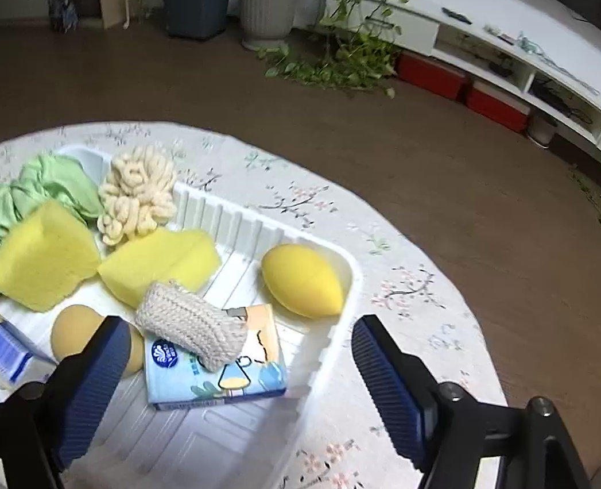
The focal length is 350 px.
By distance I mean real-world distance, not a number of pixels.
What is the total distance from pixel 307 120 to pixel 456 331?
1.111 meters

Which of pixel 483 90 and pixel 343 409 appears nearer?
pixel 343 409

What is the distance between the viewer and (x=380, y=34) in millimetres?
1304

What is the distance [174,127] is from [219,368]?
0.261m

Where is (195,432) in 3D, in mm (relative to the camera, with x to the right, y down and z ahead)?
(-54, 106, 170)

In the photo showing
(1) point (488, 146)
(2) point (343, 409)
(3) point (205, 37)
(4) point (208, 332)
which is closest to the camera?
(4) point (208, 332)

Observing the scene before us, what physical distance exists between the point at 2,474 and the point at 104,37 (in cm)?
224.0

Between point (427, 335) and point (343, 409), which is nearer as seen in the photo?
point (343, 409)

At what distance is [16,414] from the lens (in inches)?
2.07

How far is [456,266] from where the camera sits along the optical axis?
3.028ft

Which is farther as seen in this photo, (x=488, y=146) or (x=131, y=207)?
(x=488, y=146)

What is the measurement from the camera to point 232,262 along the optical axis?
0.247m

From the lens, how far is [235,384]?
6.65 inches

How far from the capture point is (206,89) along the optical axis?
1280mm

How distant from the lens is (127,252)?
7.88 inches

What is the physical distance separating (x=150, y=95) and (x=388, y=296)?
1319 millimetres

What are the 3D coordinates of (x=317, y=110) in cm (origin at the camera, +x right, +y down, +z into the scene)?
(7.7, -50.5, 127.8)

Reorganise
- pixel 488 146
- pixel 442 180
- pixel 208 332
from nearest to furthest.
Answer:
pixel 208 332, pixel 442 180, pixel 488 146

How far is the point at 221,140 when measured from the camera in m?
0.330

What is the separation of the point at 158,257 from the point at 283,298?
3.11 inches

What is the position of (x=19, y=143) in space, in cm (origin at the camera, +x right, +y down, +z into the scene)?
(-30.6, -11.2, 28.7)

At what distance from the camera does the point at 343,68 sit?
1443 millimetres

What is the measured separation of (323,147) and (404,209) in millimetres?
339
